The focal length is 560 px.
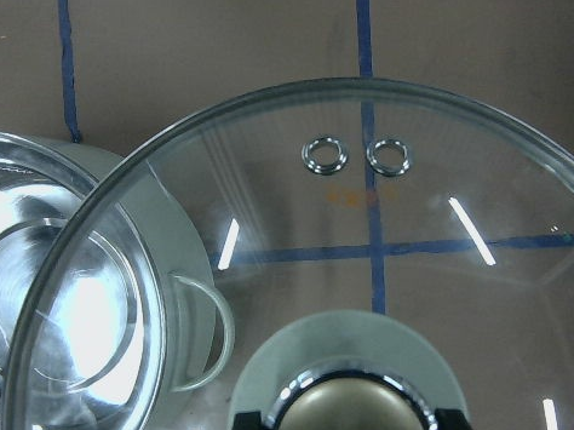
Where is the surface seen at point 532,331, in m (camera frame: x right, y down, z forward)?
(0.188, 0.089, 0.422)

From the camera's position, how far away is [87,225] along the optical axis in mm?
217

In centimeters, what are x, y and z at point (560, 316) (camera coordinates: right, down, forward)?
(20.5, 7.6, 41.3)

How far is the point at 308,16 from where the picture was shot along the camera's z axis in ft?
1.49

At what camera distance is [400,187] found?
43.6 cm

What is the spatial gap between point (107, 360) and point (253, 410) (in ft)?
0.84

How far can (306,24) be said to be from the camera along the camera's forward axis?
1.489 feet

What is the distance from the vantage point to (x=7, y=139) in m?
0.34

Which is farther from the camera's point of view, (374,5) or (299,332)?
(374,5)

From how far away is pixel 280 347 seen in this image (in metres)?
0.17

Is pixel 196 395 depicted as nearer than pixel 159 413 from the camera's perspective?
No

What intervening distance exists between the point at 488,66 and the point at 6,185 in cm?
36.6

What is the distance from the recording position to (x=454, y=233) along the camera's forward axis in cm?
43.3

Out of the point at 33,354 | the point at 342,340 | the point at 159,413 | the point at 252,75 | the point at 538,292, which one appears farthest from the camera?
the point at 252,75

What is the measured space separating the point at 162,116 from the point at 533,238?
30.8 cm

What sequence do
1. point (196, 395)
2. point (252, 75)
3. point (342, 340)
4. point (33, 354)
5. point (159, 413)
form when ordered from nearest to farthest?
1. point (342, 340)
2. point (33, 354)
3. point (159, 413)
4. point (196, 395)
5. point (252, 75)

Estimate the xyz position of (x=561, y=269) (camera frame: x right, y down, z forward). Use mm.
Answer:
(207, 41, 418)

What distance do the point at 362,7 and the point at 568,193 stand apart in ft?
0.95

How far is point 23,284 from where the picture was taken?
434 mm

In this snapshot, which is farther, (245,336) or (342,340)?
(245,336)

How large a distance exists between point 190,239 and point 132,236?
0.241ft

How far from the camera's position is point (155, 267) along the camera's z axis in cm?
34.6

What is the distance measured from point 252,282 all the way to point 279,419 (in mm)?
305
